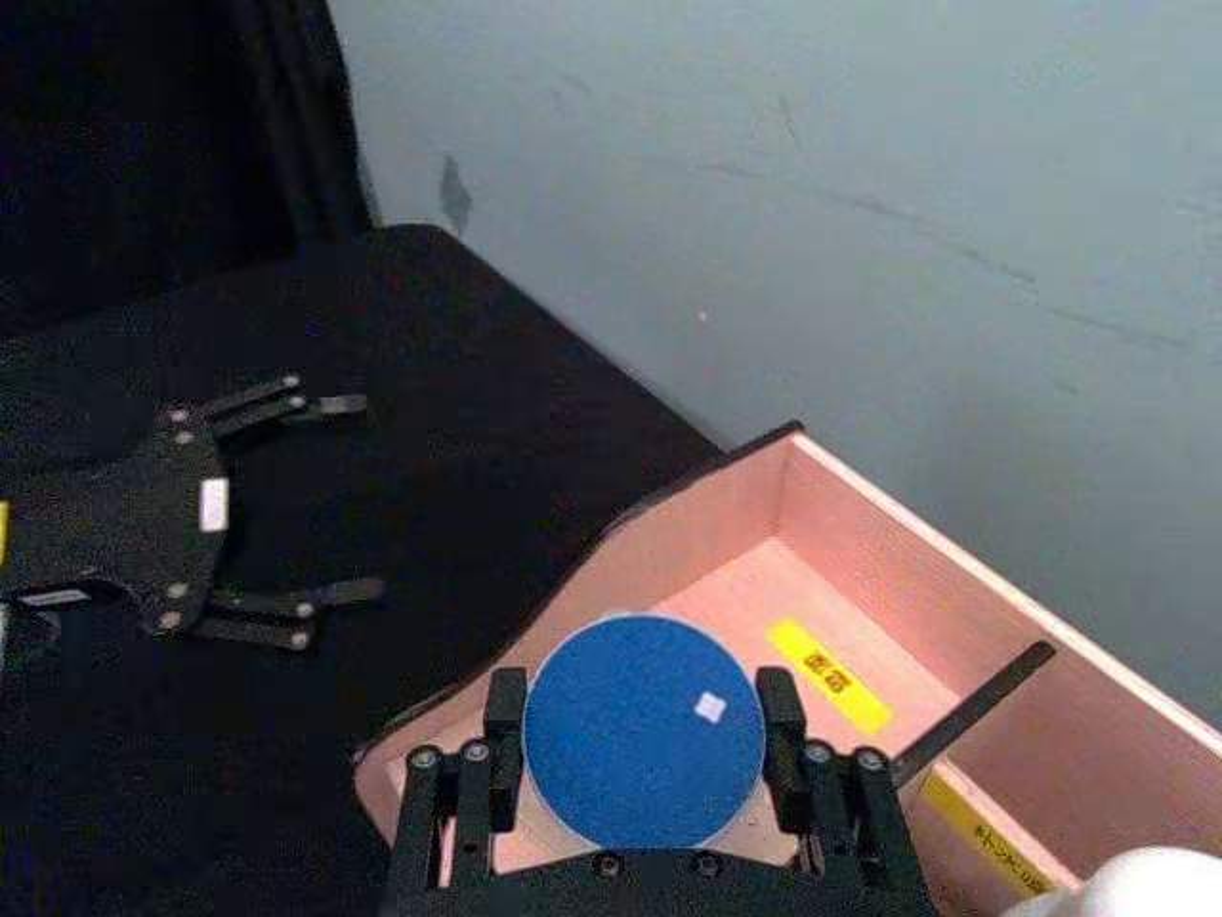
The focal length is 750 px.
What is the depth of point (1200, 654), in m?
0.281
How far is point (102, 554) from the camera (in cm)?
25.2
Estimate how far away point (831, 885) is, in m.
0.100
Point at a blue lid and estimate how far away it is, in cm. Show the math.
Position in the image: (642, 730)
Edge pixels: (524, 731), (762, 731)
Size in the image = 762 - 524 = 238 px
Physical size ≈ 4.8 cm
Depth = focal length · physical size / size in the image = 750 · 4.8 / 238 = 15.1 cm
